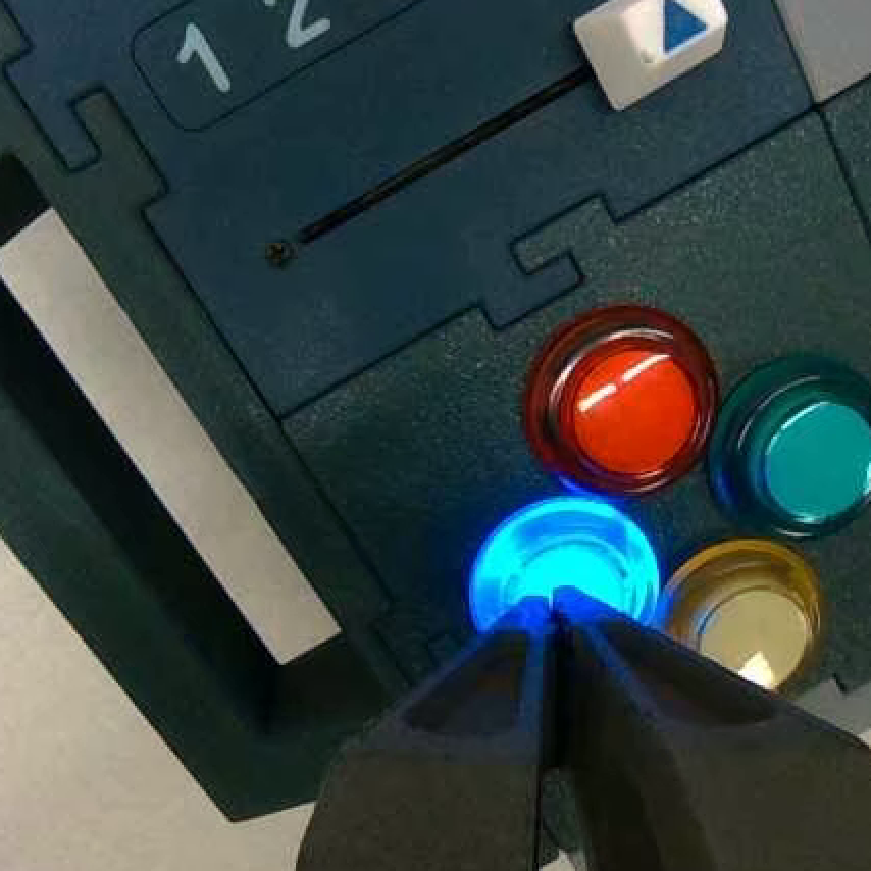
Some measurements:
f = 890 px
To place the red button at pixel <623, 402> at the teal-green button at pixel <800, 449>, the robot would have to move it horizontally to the right in the image.
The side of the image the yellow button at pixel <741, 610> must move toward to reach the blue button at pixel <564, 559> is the left.
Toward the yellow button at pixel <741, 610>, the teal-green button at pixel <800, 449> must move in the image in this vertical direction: down.
